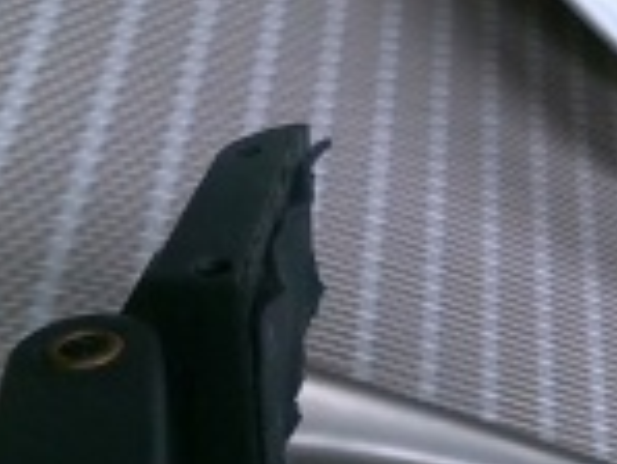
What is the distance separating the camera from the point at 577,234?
18.6cm

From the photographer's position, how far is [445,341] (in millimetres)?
159

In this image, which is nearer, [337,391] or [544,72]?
[337,391]

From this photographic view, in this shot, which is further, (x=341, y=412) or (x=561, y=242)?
(x=561, y=242)

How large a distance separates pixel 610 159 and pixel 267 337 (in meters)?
0.144

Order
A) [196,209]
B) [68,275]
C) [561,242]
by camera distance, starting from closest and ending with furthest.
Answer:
1. [196,209]
2. [68,275]
3. [561,242]

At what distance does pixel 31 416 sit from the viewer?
6.6 cm

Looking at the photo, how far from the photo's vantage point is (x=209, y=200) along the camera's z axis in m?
0.089

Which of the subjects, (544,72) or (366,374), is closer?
(366,374)

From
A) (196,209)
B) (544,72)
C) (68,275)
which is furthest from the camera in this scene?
(544,72)

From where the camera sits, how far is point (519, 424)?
0.521 ft

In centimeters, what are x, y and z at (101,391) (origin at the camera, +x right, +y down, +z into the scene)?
(-1.5, 1.1, 6.8)

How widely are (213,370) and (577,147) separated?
0.463ft

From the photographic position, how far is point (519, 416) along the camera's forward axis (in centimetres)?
16.0

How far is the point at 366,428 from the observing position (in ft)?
0.457

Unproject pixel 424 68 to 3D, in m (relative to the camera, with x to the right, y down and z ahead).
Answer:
(0.025, -0.034, 0.186)

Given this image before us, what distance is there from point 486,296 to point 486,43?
0.206 feet

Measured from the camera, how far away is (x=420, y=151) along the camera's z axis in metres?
0.176

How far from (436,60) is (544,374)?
0.227ft

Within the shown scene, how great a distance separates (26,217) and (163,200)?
2.1 cm

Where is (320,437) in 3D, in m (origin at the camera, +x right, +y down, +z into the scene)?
(0.002, 0.030, 0.136)

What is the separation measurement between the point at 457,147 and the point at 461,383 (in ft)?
0.162

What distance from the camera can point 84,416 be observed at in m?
0.066
